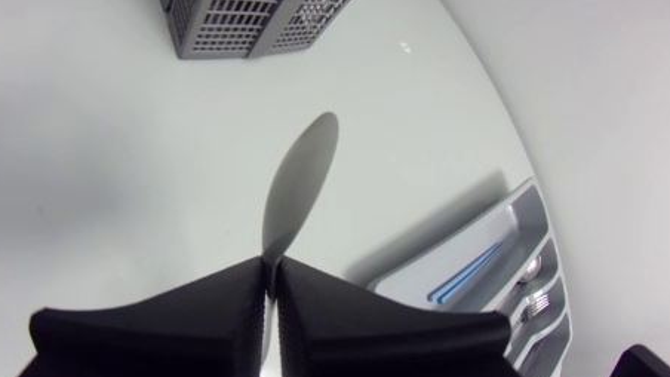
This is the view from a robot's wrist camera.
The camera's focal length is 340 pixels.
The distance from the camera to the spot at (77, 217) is 17.3 cm.
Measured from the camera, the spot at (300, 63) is 32.6 cm away.
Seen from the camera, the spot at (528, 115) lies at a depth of 59.9 cm.
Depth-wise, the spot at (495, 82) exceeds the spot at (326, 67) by 28.1 cm.
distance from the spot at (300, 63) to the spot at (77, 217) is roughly 25.2 cm
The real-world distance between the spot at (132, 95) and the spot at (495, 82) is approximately 66.1 cm.
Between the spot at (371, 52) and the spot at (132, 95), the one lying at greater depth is the spot at (371, 52).
